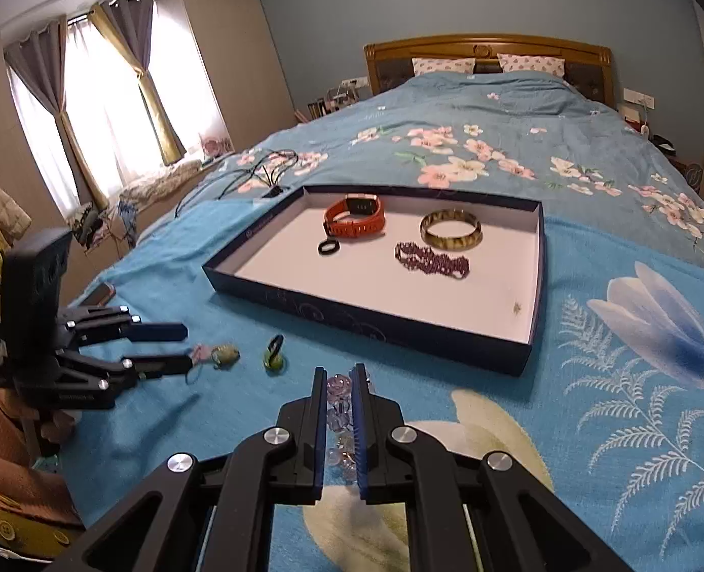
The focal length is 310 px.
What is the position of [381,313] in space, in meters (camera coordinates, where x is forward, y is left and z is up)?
(0.194, -0.018, -0.017)

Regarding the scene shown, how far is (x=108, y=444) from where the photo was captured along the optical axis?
6.96 inches

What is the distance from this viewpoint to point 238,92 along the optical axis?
2.153m

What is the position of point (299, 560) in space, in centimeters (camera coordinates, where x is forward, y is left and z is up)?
(11.1, 2.5, -13.9)

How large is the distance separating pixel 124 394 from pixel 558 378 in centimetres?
34.7

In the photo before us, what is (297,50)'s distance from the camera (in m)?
2.215

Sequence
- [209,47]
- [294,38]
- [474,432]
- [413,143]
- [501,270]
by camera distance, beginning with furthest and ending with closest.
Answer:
[294,38] > [209,47] > [413,143] > [501,270] > [474,432]

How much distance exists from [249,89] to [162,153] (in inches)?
36.64

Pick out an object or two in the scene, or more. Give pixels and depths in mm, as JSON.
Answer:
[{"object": "phone", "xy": [100, 295], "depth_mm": 367}]

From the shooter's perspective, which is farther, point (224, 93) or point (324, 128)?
point (224, 93)

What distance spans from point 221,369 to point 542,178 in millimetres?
671

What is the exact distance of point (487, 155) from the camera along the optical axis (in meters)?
0.644

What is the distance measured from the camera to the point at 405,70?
184.2cm

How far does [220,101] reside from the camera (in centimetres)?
204.9

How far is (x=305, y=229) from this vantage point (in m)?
0.367

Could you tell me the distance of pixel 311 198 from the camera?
0.407 meters

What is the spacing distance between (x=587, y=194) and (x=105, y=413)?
804mm

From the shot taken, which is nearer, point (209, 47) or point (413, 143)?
point (413, 143)
